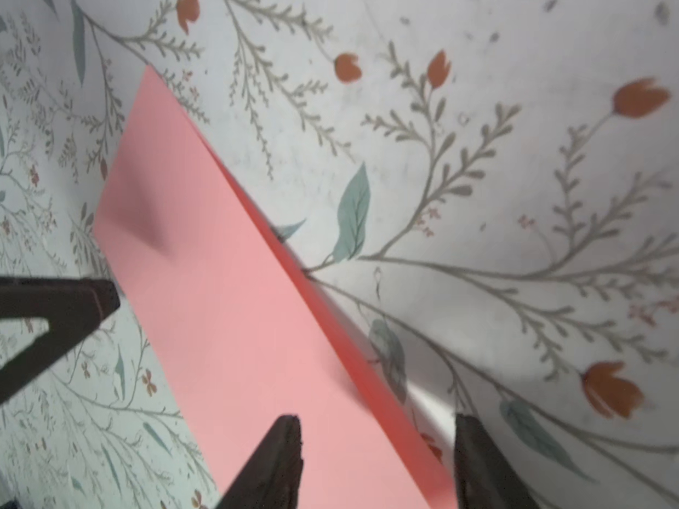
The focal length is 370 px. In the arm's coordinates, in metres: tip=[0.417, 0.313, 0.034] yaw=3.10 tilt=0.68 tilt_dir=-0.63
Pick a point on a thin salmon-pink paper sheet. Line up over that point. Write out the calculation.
Thin salmon-pink paper sheet: at (258, 354)
Going straight down, the gripper lands at: (403, 408)
Error right in the picture: about -0.059 m
Error up in the picture: about 0.003 m
Picture right, in the arm's axes = (cos(yaw), sin(yaw)) = (cos(3.10), sin(3.10)) = (-0.999, 0.042)
Picture up, in the arm's axes = (-sin(yaw), cos(yaw)) = (-0.042, -0.999)
Move = error right * picture right + error up * picture up = -0.059 * (-0.999, 0.042) + 0.003 * (-0.042, -0.999) = (0.059, -0.005) m
Goal = tip + move = (0.417, 0.313) + (0.059, -0.005) = (0.476, 0.308) m
Length of the move = sqrt(0.059^2 + (-0.005)^2) = 0.059 m
Lined up before the move (within 0.02 m)? 0.059 >= 0.02, so no
